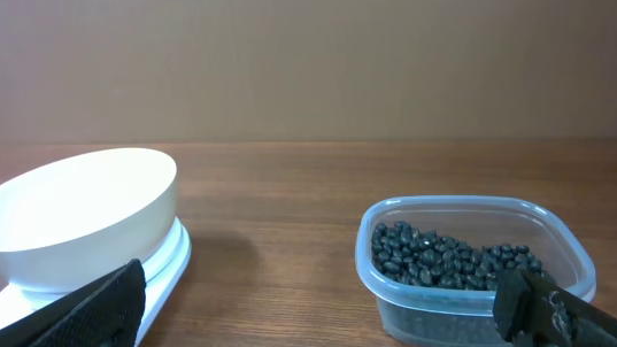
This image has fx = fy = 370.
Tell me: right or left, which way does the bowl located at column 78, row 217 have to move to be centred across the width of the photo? right
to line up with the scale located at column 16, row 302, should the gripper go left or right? left
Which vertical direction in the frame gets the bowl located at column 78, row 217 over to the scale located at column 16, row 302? down
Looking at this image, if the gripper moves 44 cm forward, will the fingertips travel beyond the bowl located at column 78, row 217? yep
